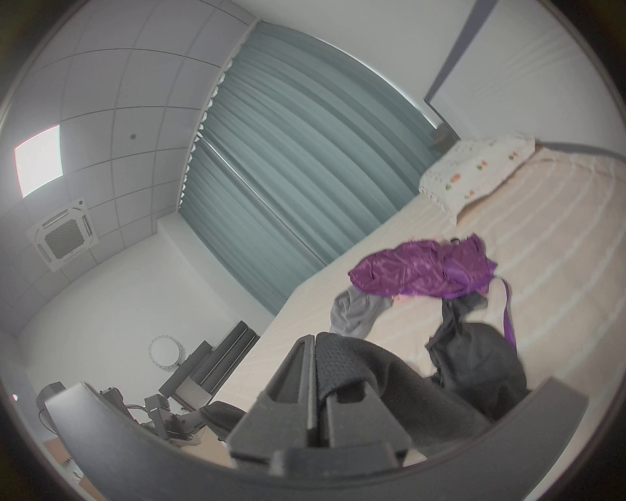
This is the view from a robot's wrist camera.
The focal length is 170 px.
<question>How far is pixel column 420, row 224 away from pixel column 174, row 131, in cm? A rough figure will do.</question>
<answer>Close to 278 centimeters.</answer>
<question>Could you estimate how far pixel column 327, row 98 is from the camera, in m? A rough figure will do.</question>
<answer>The depth is 1.17 meters.</answer>
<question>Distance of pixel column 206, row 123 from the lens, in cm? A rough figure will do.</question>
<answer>Looks like 168 centimeters.</answer>
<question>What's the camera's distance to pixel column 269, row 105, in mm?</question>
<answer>Close to 1354 millimeters.</answer>
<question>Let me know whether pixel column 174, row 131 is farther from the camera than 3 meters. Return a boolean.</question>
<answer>false</answer>
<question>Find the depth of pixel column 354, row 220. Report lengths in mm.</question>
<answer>Somewhere near 1621 millimeters.</answer>
